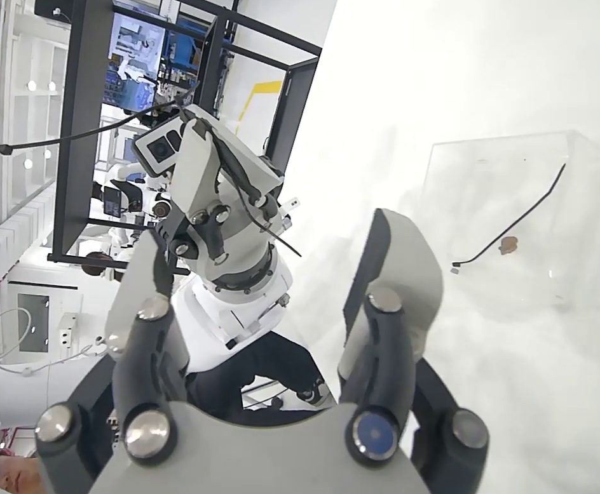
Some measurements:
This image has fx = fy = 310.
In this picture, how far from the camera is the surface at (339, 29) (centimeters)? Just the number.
45.3

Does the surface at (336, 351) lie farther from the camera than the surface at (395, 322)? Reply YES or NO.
YES

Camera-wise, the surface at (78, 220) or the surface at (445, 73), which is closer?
surface at (445, 73)

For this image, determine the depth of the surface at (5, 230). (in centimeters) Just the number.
299.2

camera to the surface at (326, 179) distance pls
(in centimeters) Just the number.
44.4

